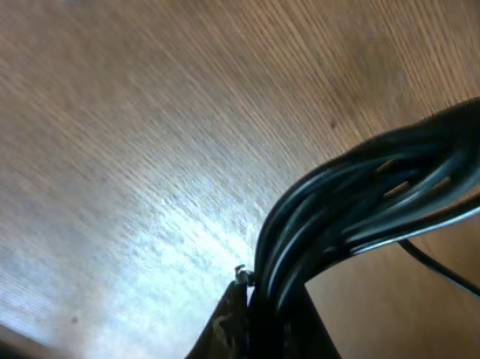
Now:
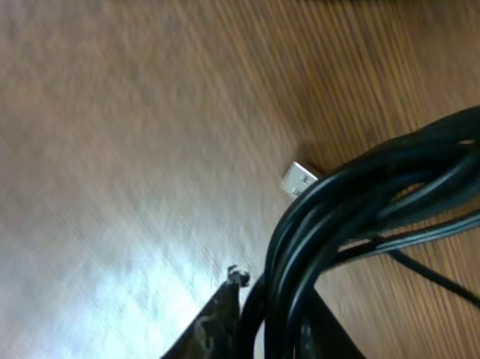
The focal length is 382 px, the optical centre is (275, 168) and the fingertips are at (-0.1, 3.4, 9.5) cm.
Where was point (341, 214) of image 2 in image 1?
[325, 217]
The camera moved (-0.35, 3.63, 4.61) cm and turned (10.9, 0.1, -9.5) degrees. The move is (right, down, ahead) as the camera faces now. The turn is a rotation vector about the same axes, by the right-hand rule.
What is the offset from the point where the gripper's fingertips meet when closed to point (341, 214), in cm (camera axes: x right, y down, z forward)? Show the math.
In image 1: (325, 217)
Lens distortion: small
Corrected for the turn = (325, 217) rotated by (-10.9, -0.1, 9.5) degrees = (311, 301)
Disparity in y = 301 − 214 = 87 px
Pixels from centre = 301 − 168 = 133 px
Depth = (focal length × move down − pixels from centre × move ahead) / disparity = (382 × 3.63 − 133 × 4.61) / 87 = (1386.66 − 613.13) / 87 = 773.53 / 87 = 8.9 cm
Right of the camera = (x − centre x) × depth / focal length = (341 − 275) × 8.9 / 382 = 1.5 cm
Down from the camera = (y − centre y) × depth / focal length = (214 − 168) × 8.9 / 382 = 1.1 cm
Offset = (right, down, depth) − fingertips = (1.5, 1.1, 8.9) − (-0.1, 3.4, 9.5) = (1.6, -2.3, -0.6) cm
If I closed now, would that point be between the fingertips? no
